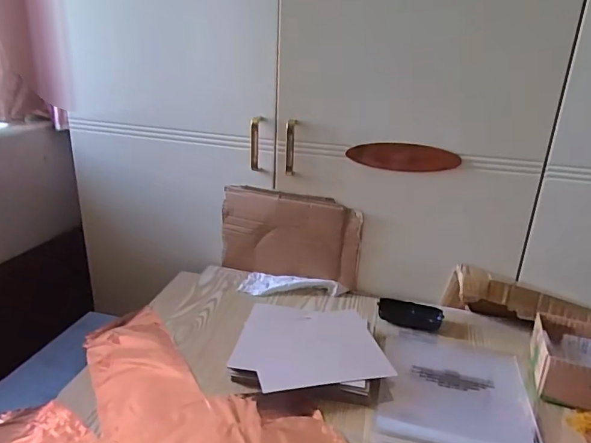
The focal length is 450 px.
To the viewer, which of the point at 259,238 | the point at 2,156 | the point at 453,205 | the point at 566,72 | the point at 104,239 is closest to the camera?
the point at 566,72

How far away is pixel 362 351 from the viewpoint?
671 mm

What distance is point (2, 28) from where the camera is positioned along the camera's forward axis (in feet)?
3.81

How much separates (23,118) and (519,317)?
4.179 feet

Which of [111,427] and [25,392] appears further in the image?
[25,392]

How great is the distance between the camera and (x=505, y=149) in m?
0.77

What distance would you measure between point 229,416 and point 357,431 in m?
0.17

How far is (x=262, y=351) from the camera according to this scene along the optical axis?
0.66m

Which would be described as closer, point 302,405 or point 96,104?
point 302,405

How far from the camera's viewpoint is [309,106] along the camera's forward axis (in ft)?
2.65

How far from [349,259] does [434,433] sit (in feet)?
1.25

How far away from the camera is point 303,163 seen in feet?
2.75

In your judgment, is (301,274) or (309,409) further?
(301,274)

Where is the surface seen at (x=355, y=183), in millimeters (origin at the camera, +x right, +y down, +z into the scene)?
(111, -71, 835)

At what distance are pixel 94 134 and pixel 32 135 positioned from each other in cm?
16.6

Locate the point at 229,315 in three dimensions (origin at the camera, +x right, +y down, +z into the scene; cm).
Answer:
(-11.8, 16.8, 80.3)

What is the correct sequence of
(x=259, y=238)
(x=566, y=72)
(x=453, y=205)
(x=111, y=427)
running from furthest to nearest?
(x=259, y=238), (x=453, y=205), (x=566, y=72), (x=111, y=427)

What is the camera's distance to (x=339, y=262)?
35.49 inches

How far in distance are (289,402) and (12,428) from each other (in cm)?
34.0

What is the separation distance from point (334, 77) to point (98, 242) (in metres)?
0.74

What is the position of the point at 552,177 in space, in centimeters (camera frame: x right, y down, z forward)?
(45.3, -7.7, 79.2)

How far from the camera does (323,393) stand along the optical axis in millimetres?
615

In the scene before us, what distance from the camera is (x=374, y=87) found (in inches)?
30.83
